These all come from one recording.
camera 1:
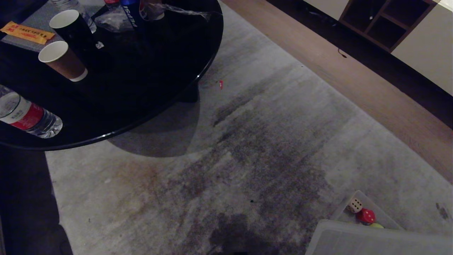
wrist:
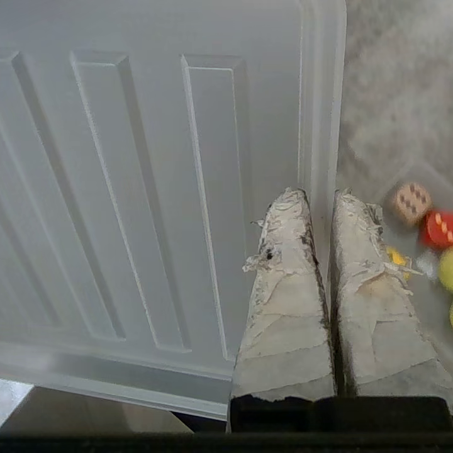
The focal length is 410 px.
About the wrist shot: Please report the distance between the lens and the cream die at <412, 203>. Approx. 0.575 meters
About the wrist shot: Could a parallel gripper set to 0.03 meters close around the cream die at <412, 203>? No
